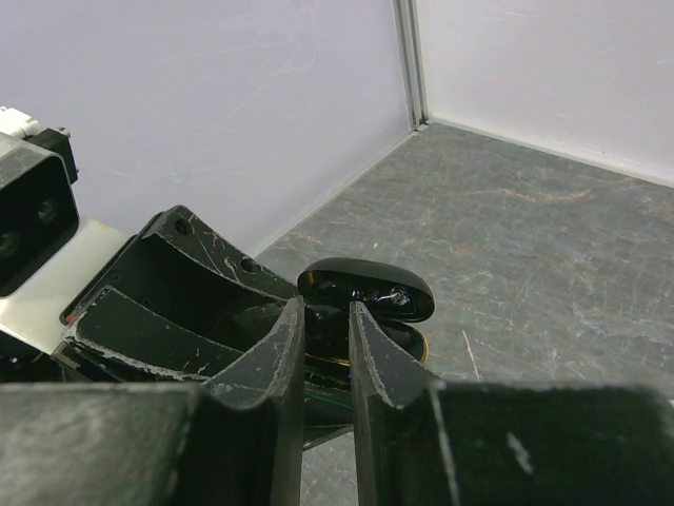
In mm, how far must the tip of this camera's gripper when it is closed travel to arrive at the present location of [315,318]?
15

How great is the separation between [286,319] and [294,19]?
0.644 m

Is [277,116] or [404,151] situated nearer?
[277,116]

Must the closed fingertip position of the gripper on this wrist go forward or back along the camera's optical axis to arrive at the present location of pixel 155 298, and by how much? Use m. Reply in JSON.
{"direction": "forward", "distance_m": 0.019}

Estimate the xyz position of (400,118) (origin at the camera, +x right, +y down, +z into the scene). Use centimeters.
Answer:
(14.2, -29.2, 88.9)

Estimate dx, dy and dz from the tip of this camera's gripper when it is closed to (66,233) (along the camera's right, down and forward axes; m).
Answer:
(-0.103, -0.029, 0.011)

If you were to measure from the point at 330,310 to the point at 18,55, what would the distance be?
511mm

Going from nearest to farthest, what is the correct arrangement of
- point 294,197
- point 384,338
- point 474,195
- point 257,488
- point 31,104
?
point 257,488
point 384,338
point 31,104
point 474,195
point 294,197

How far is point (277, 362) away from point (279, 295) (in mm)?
86

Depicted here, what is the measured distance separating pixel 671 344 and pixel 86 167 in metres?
0.728

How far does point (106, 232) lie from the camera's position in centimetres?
17.2

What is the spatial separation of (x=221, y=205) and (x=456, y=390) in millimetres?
703

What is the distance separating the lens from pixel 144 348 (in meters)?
0.142

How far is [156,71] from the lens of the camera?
545mm

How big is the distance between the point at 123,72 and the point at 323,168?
0.387 metres

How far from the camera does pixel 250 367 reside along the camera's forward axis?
88 millimetres

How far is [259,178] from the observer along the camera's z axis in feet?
2.383

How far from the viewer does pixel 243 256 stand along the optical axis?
0.603 ft

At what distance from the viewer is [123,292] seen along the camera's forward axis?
0.521 ft

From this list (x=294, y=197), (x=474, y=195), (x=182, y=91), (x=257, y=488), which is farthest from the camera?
(x=294, y=197)

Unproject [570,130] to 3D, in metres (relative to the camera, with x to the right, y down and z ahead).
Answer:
(0.388, -0.204, 0.673)

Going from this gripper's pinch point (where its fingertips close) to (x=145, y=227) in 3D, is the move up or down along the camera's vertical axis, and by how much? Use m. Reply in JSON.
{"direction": "up", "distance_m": 0.032}

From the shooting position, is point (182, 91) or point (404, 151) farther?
point (404, 151)

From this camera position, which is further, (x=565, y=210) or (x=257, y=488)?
(x=565, y=210)

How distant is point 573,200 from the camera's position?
0.604 meters

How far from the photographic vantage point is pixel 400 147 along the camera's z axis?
0.817m

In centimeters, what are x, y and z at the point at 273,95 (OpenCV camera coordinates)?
(-10.1, -25.9, 67.3)
